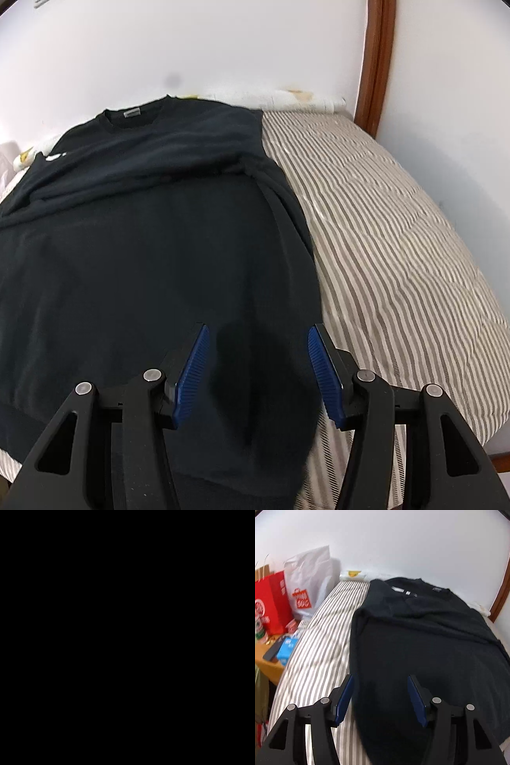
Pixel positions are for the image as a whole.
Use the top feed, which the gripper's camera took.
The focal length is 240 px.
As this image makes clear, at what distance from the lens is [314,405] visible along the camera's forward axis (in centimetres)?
11.8

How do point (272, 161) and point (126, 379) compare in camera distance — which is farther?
point (272, 161)

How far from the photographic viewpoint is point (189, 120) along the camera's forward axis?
15.80 inches

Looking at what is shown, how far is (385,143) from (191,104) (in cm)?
47.1

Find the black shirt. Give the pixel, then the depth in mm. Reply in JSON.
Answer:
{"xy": [129, 275], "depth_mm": 175}

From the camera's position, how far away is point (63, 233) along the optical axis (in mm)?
204

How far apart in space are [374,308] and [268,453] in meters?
0.13

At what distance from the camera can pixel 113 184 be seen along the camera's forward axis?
0.827 feet

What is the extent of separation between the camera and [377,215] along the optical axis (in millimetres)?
237

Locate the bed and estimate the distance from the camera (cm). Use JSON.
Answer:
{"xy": [411, 251], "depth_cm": 20.5}

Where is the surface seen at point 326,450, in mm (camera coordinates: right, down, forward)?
(41, 112, 102)

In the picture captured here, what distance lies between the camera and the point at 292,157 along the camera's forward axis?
1.026 feet

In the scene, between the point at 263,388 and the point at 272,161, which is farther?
the point at 272,161

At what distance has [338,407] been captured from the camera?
6.5 centimetres

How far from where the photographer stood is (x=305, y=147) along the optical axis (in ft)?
1.11

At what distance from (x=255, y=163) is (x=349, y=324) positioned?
0.20m

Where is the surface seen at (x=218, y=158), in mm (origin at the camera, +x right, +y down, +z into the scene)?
(-43, -113, 264)

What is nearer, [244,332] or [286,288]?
[244,332]

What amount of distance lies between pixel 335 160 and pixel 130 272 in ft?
0.96
